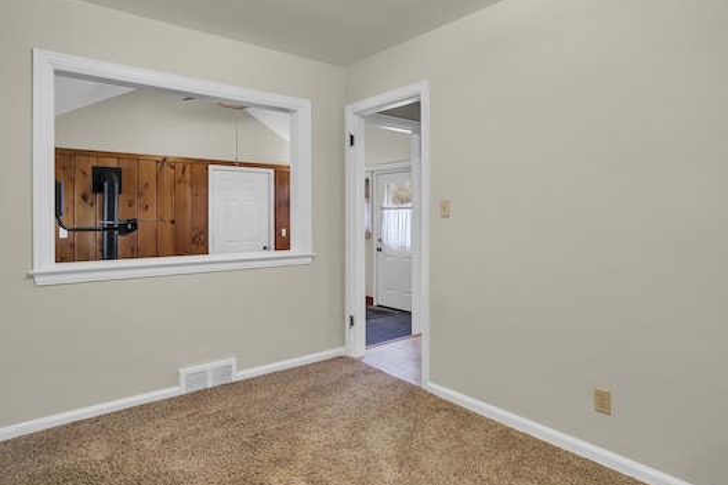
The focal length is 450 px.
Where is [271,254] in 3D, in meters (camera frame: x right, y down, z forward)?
(-0.72, 0.09, 3.45)

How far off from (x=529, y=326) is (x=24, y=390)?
282 cm

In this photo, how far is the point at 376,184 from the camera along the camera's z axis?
6.27m

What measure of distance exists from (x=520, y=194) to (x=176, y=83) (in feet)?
7.45

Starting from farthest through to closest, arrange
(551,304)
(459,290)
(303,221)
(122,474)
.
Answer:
(303,221), (459,290), (551,304), (122,474)

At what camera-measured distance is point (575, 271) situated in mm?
2376

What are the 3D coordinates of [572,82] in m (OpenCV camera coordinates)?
(1.06, -0.82, 2.33)

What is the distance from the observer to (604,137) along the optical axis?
7.29 feet

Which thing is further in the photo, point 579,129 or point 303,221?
point 303,221

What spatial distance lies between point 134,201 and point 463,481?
16.0 feet

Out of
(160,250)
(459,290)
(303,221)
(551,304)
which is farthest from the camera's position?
(160,250)

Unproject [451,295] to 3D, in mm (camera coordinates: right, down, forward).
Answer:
(566, 341, 3010)

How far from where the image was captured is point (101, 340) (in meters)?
2.68

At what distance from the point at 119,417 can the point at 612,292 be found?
9.19ft

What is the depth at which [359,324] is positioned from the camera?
12.8 ft

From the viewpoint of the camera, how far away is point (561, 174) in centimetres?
241

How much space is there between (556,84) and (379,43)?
1.37 metres

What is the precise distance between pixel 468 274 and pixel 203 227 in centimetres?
415

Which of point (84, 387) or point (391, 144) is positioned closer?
point (84, 387)

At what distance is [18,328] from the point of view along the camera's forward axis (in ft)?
7.88

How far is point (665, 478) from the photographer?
2.09 meters

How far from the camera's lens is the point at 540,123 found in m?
2.48

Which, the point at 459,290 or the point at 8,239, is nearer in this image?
the point at 8,239
